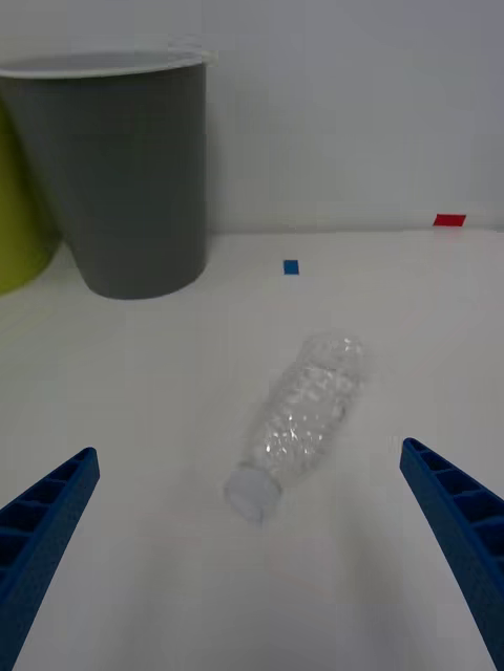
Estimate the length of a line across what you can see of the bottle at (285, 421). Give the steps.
Real span: about 6.4 cm
Opposite edges: (261, 408), (329, 445)
Span in pixels = sqrt((329 - 261)^2 + (445 - 408)^2) = 77 px
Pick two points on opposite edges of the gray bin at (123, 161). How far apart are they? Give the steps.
Real span: about 28.1 cm
Opposite edges: (102, 53), (102, 295)
Span in pixels = 295 - 53 = 242 px
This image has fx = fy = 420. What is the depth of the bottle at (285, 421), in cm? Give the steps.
Depth = focal length * real span / span in pixels = 420 * 6.4 / 77 = 34.9 cm
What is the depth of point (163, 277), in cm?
47.7
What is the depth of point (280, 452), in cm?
31.5
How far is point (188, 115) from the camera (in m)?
0.390
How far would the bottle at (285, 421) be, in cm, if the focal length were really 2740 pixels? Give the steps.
Depth = focal length * real span / span in pixels = 2740 * 6.4 / 77 = 227.7 cm
